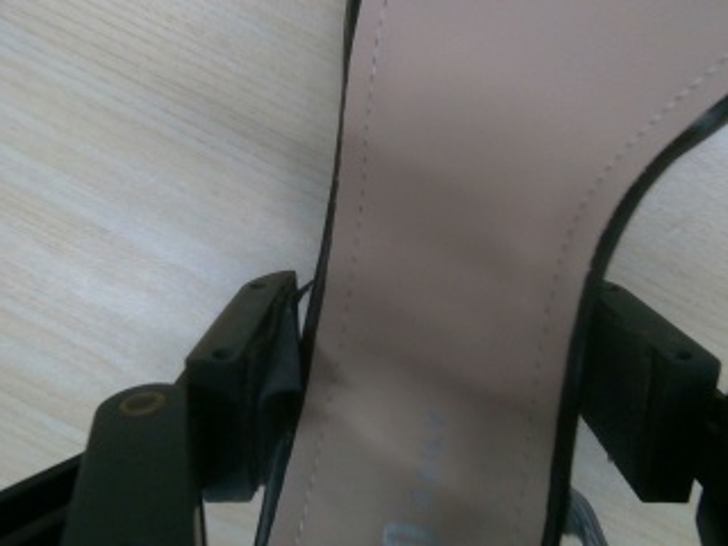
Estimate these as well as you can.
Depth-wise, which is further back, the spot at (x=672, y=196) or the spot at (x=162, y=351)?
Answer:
the spot at (x=162, y=351)
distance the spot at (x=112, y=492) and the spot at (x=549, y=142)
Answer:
7.5 centimeters
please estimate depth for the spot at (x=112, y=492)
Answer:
5.1 centimeters
